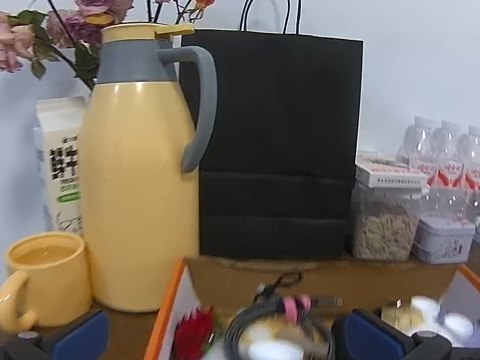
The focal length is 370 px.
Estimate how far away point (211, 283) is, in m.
0.398
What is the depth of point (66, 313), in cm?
37.6
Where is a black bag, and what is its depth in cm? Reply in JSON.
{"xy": [275, 147], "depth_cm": 51.1}
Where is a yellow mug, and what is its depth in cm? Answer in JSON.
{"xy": [46, 279], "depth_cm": 35.0}
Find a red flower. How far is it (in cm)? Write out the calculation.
Position in the image: (193, 329)
Edge pixels: (173, 333), (212, 340)
Apparent span = √((212 − 173)² + (340 − 333)²) = 40 px
Actual span ≈ 3.2 cm
Distance from the camera = focal length × actual span / apparent span = 370 × 3.2 / 40 = 29.6 cm
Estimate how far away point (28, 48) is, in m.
0.383
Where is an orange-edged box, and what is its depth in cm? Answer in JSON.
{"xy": [150, 354], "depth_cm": 24.2}
